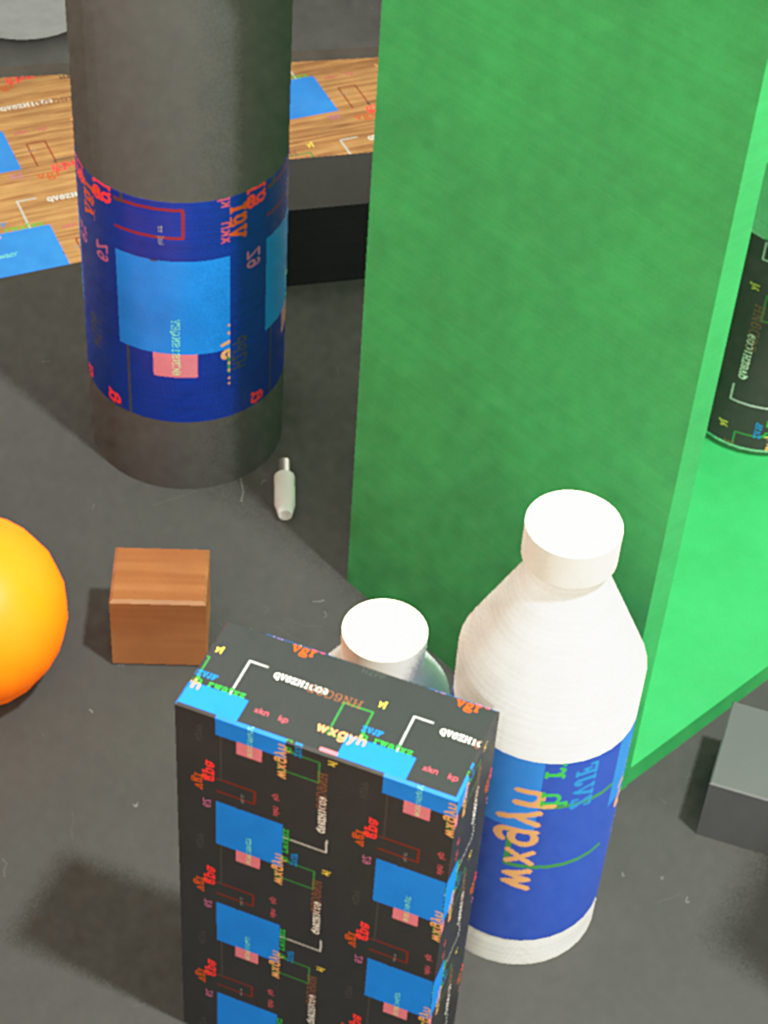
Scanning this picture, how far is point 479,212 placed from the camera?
66.4 cm

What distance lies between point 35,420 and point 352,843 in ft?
1.28

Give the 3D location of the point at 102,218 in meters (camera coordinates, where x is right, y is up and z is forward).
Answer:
(-0.114, 0.119, 0.793)

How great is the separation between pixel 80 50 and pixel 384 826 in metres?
0.34

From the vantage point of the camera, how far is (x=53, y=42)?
8.968 feet

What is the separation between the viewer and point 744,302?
2.787ft

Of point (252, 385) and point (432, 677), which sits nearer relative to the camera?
point (432, 677)

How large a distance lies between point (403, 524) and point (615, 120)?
0.24 m

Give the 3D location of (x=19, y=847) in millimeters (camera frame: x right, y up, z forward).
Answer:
(-137, -126, 735)

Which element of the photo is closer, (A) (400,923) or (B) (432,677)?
(A) (400,923)

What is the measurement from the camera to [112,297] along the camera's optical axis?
32.19 inches

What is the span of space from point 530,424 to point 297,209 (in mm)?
306

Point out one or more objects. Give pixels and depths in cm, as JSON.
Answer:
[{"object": "plug", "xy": [284, 490], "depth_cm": 87.0}, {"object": "box", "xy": [324, 837], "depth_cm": 58.1}]

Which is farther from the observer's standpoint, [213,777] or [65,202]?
[65,202]

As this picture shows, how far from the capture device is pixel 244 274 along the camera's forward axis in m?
0.81

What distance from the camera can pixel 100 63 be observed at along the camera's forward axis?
29.17 inches

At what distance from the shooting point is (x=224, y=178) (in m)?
0.77

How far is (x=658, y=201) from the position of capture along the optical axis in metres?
0.60
